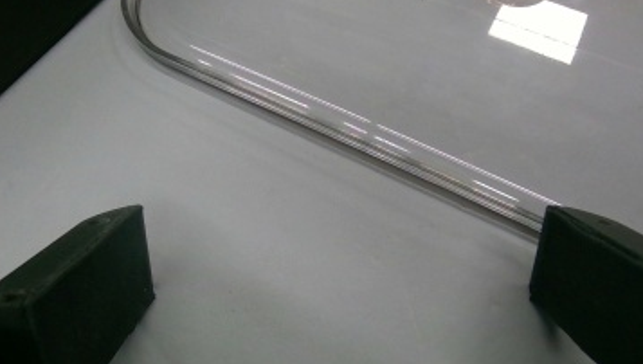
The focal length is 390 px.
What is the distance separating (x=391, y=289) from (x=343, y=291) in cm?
1.6

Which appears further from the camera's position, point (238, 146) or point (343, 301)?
point (238, 146)

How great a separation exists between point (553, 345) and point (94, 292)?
0.429 ft

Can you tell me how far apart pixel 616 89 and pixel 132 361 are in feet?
0.670

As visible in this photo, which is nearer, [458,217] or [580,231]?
[580,231]

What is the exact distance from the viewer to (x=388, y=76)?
169 mm

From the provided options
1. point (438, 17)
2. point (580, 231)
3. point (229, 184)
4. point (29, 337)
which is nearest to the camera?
point (29, 337)

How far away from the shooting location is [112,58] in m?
0.175

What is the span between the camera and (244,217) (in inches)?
5.58

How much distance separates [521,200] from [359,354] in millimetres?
80

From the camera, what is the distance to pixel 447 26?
0.182m

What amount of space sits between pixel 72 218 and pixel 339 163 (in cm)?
10.3

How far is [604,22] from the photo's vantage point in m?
0.183

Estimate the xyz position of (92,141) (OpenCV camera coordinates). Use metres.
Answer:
(-0.093, -0.017, 0.156)

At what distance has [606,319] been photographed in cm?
8.0

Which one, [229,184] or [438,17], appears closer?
[229,184]

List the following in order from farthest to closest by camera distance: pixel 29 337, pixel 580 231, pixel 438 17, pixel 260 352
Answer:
pixel 438 17 → pixel 260 352 → pixel 580 231 → pixel 29 337

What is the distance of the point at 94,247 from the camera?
0.246ft

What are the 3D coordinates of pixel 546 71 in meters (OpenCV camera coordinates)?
(0.095, -0.047, 0.170)

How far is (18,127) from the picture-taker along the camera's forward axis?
16.0 cm

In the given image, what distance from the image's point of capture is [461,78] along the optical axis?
16.8cm

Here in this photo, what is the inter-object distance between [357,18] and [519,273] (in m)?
0.128

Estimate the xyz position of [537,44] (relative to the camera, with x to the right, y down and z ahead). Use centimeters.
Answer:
(9.5, -6.1, 17.7)
